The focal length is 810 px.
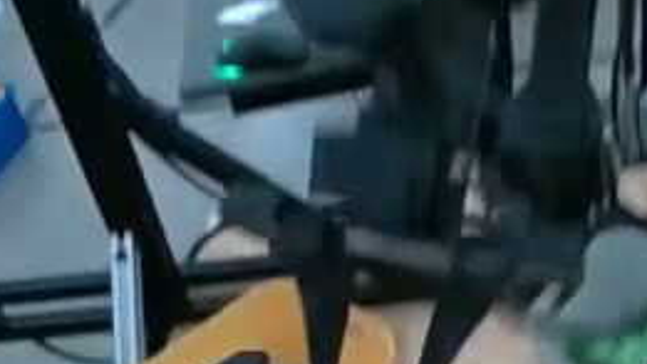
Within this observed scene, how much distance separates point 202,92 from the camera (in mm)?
1042

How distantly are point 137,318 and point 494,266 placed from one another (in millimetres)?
398

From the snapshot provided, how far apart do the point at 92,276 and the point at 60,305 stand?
0.137 ft

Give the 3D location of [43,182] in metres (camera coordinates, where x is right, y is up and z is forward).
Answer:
(-1.040, -0.007, 3.084)

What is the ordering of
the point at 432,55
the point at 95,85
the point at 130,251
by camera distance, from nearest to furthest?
the point at 432,55 → the point at 95,85 → the point at 130,251

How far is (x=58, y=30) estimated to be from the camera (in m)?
0.603

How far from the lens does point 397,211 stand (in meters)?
0.377

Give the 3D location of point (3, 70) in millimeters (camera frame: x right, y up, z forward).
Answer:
(-1507, 519, 3970)

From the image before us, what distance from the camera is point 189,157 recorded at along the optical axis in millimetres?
655

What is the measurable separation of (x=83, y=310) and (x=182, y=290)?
0.103 metres

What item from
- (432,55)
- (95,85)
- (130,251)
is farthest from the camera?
(130,251)

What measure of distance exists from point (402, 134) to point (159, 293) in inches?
16.43

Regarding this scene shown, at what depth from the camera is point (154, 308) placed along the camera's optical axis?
72.3 cm

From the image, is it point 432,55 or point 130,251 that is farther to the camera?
point 130,251

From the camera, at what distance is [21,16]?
1.958 ft

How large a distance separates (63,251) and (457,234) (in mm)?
2417

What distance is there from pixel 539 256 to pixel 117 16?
3.660m

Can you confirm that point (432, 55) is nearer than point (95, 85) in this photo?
Yes

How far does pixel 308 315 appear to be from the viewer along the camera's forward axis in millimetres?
406

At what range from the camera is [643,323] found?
590 millimetres

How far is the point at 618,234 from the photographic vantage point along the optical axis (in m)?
0.605

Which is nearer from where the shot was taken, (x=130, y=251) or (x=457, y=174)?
(x=457, y=174)

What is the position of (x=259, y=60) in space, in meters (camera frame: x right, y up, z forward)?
(-0.081, 0.154, 1.060)
